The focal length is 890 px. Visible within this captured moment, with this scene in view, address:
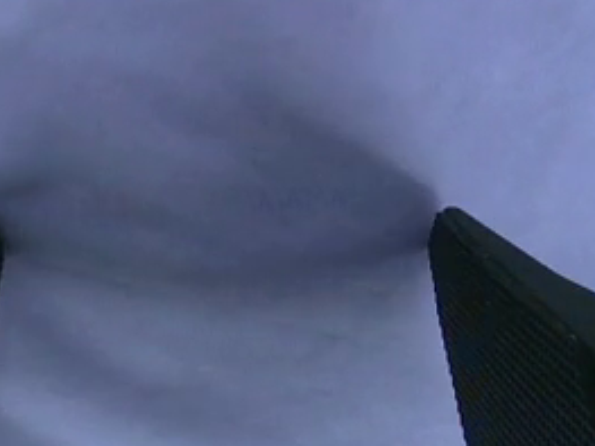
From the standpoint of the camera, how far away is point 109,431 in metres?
0.173

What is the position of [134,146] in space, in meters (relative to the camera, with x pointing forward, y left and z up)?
(0.148, 0.028, 0.013)

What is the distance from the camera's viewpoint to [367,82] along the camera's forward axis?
14.7 cm

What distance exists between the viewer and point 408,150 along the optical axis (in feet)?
0.503

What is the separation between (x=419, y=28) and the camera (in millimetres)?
144

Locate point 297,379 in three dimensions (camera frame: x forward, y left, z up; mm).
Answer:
(172, 0, -29)

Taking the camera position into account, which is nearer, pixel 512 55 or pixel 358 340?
pixel 512 55

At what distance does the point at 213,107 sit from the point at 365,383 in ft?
0.205

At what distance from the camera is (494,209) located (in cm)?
16.0

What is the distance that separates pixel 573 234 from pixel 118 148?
0.272 ft

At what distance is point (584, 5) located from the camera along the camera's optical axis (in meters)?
0.145

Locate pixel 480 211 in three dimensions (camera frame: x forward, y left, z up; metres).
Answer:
(0.160, -0.032, 0.002)

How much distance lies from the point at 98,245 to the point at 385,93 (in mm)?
56

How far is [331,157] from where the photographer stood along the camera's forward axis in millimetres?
152

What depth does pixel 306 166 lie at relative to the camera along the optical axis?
15.2cm

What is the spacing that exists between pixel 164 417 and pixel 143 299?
26mm

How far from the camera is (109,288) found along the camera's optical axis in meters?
0.159

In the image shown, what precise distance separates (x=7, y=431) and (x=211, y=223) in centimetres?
5.9

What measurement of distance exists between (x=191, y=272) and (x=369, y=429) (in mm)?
49
